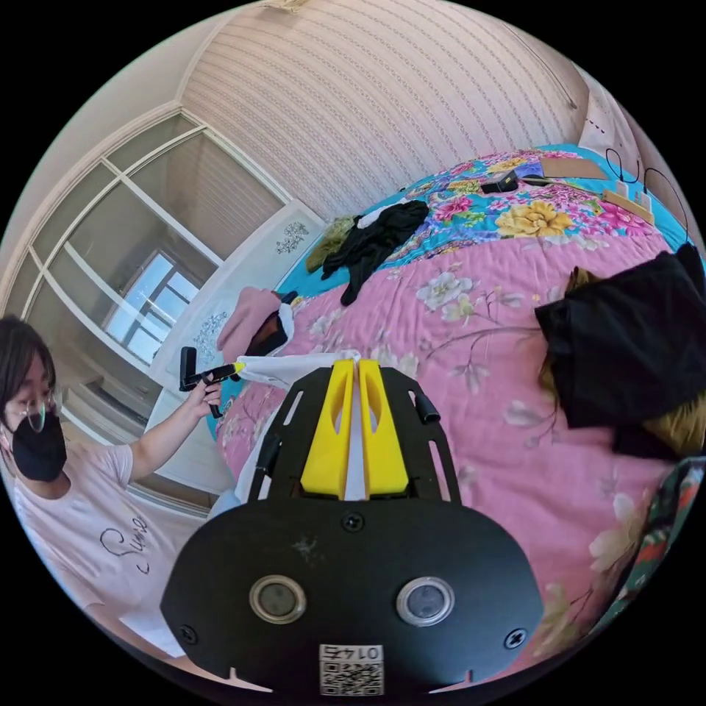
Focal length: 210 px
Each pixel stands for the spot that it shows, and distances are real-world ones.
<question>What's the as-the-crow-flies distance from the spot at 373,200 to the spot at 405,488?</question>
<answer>162.1 cm</answer>
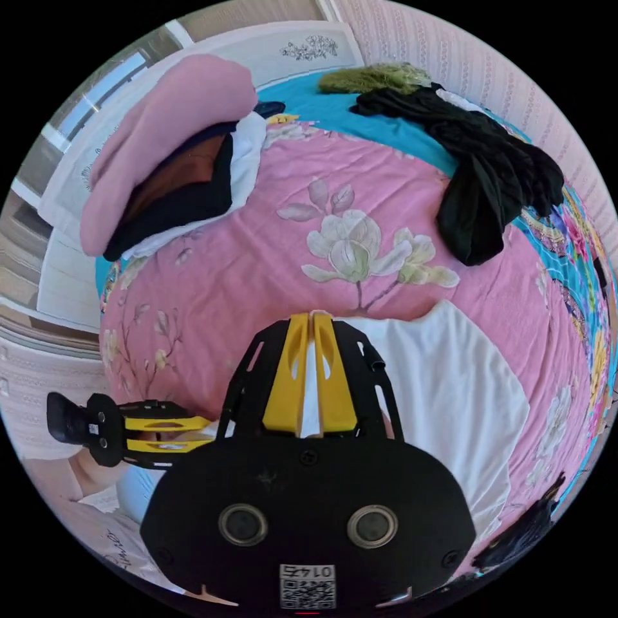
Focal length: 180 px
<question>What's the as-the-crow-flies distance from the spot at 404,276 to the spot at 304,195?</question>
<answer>14.2 cm</answer>
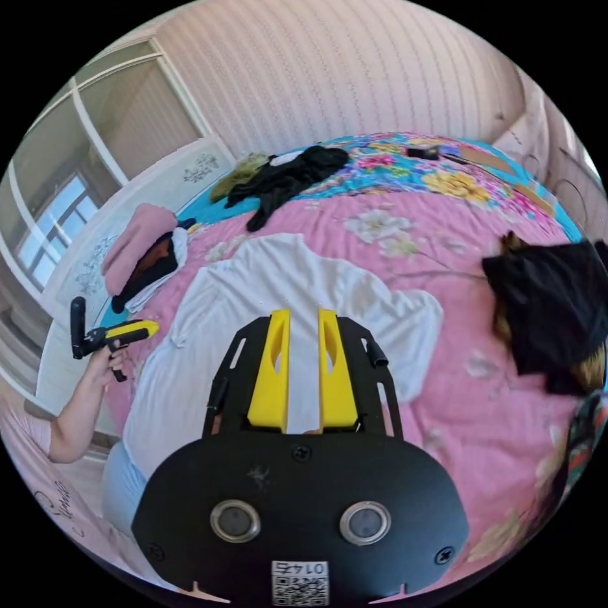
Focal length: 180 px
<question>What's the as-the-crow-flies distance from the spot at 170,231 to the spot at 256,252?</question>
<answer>32.8 cm</answer>
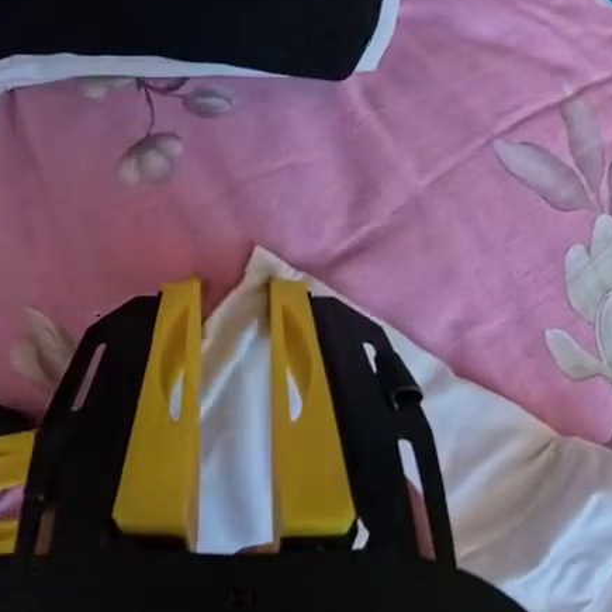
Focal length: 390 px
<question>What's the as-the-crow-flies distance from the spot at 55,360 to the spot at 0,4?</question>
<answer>14.2 cm</answer>
